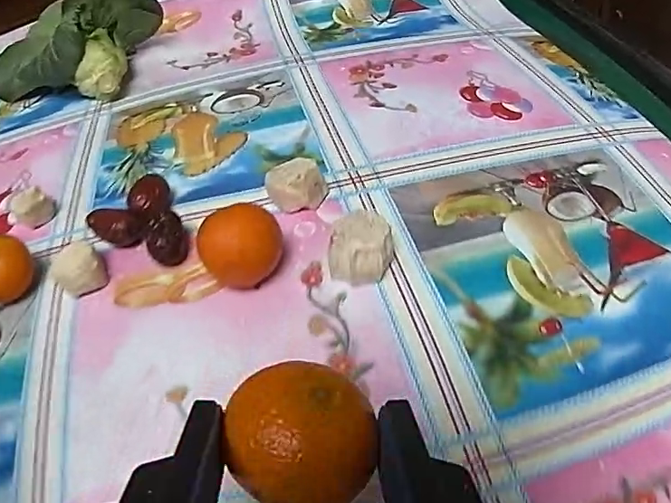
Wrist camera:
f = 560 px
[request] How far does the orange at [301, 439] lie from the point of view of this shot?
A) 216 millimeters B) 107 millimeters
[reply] B
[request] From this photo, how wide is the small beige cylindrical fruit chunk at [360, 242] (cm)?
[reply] 2.4 centimeters
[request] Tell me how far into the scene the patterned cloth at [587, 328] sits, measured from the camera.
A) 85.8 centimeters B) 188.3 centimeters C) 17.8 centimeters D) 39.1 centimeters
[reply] C
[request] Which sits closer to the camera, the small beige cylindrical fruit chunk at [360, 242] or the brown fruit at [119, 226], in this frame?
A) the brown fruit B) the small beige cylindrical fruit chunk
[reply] B
